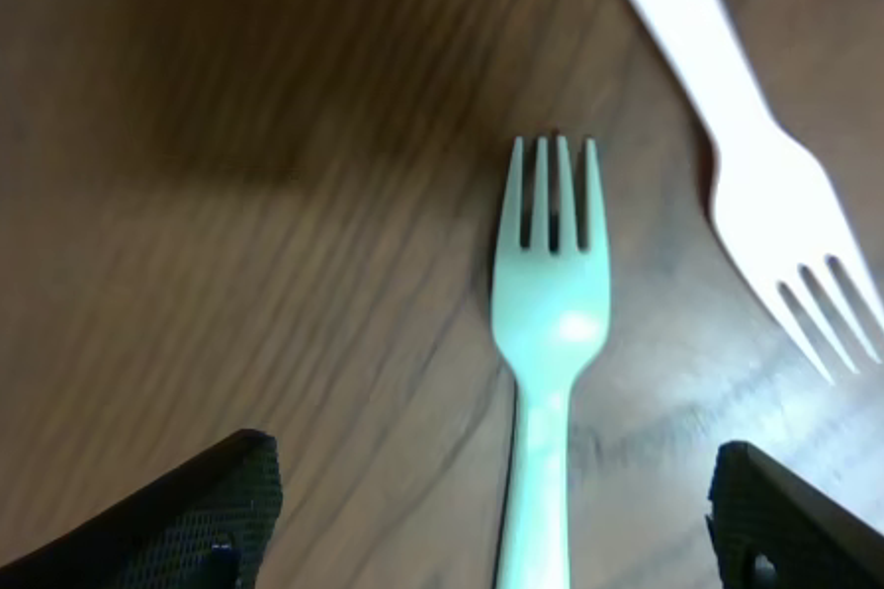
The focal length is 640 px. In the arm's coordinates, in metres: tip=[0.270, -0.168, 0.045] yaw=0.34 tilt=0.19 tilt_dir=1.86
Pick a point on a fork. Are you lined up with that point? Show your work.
Fork: pixel (784, 232)
Spot straight below the gripper: (489, 341)
Offset right in the image ≈ 0.065 m
Offset up in the image ≈ 0.028 m
Image right, in the arm's axes = (cos(yaw), sin(yaw)) = (cos(0.34), sin(0.34)) = (0.943, 0.333)
Image up, in the arm's axes = (-sin(yaw), cos(yaw)) = (-0.333, 0.943)
Move = offset right × image right + offset up × image up = 0.065 × (0.943, 0.333) + 0.028 × (-0.333, 0.943) = (0.052, 0.048) m
Target = tip + move = (0.270, -0.168) + (0.052, 0.048) = (0.322, -0.120) m
Length of the move = √(0.052² + 0.048²) = 0.071 m
Lined up (within 0.02 m)? 0.071 ≥ 0.02, so no
